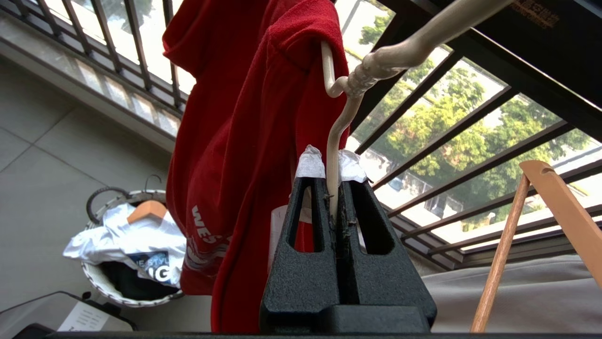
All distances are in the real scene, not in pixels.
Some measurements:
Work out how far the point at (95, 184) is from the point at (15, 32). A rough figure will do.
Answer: Around 0.7 metres.
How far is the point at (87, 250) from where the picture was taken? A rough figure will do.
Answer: The point at (87, 250) sits about 0.9 metres away.
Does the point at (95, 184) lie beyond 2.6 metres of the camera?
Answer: no
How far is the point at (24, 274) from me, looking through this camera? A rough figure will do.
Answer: Maybe 1.1 metres.
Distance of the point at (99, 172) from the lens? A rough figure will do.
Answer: I'd estimate 1.3 metres.
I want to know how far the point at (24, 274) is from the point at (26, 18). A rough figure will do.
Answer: 1.0 metres
